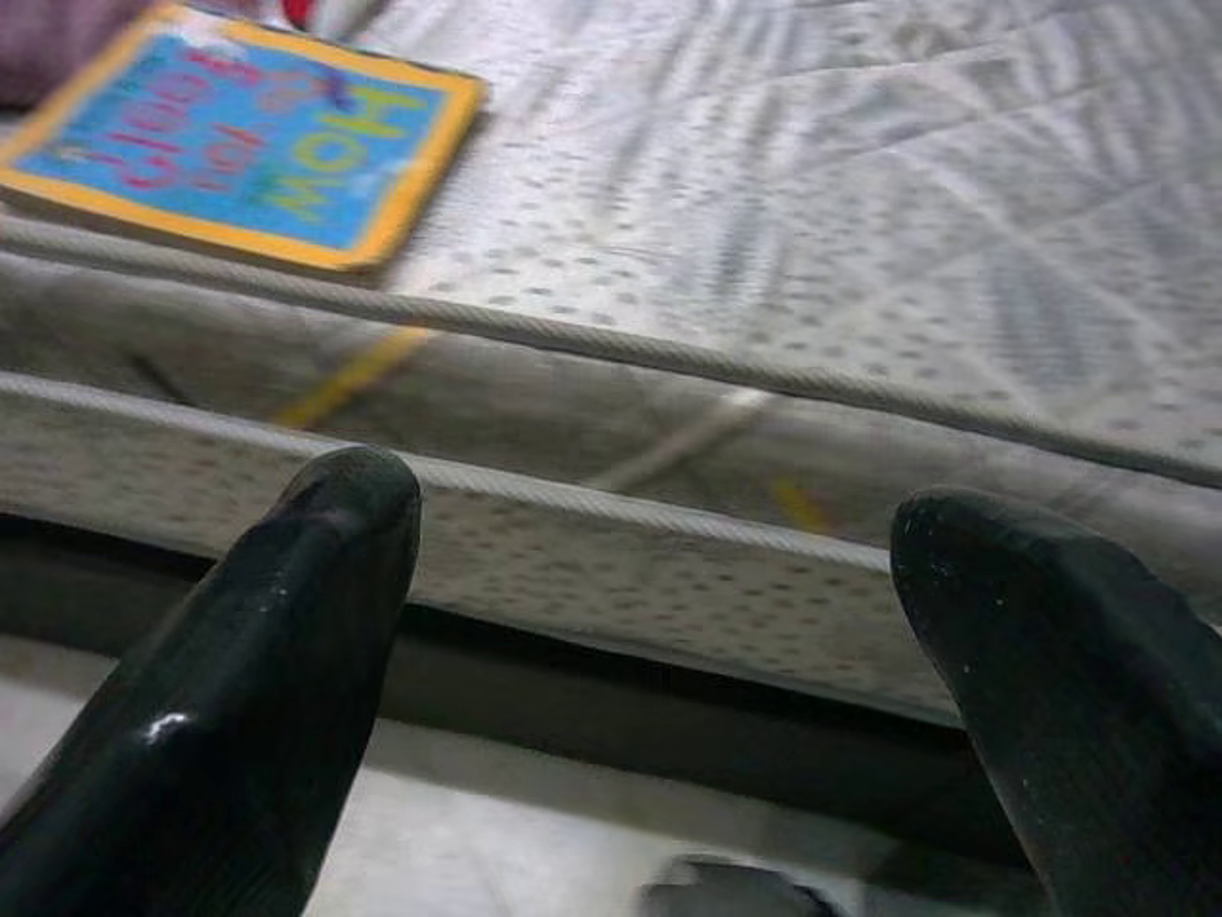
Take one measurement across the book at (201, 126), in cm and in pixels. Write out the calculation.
Physical size ~ 18.8 cm
Edges: (57, 90), (433, 184)
Apparent size = sqrt((433 - 57)**2 + (184 - 90)**2) = 388 px
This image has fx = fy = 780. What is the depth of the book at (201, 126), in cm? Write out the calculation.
Distance = focal length * physical size / apparent size = 780 * 18.8 / 388 = 37.8 cm
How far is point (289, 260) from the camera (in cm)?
33.5
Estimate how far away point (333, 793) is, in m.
0.07
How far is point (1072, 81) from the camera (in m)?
0.54
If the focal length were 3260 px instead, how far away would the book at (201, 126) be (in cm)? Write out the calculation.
Distance = focal length * physical size / apparent size = 3260 * 18.8 / 388 = 158.0 cm
